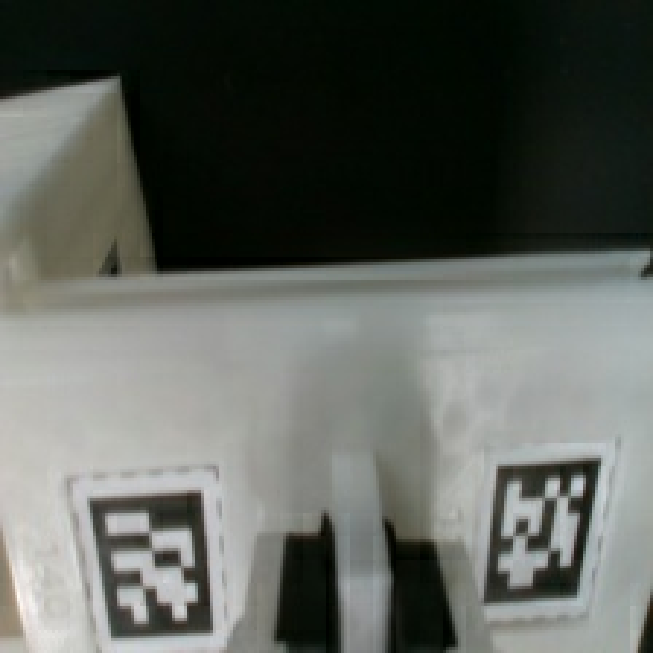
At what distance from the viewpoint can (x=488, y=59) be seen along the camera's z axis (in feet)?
0.38

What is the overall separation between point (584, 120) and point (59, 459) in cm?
13.7

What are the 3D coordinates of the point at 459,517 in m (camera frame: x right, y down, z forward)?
(0.031, 0.027, 0.113)

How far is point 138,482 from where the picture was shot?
10.7cm

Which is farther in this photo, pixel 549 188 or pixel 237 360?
pixel 549 188

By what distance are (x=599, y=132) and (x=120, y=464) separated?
129 mm

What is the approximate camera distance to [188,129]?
0.12 meters

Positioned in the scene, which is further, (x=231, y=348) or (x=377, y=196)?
(x=377, y=196)

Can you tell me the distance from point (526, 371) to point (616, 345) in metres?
0.02

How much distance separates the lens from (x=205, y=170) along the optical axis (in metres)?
0.12

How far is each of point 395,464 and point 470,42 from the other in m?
0.06

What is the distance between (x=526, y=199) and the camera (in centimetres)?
12.8

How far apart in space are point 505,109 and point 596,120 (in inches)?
0.95

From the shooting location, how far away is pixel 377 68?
0.12 metres

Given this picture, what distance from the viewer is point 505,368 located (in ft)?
0.34

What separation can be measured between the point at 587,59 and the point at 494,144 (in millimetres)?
25

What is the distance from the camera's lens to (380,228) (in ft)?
0.43

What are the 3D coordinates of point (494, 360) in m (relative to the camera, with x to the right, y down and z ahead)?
(0.037, 0.005, 0.104)

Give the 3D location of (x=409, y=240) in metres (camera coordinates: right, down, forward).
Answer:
(0.022, -0.013, 0.131)

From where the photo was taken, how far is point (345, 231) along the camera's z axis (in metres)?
0.13
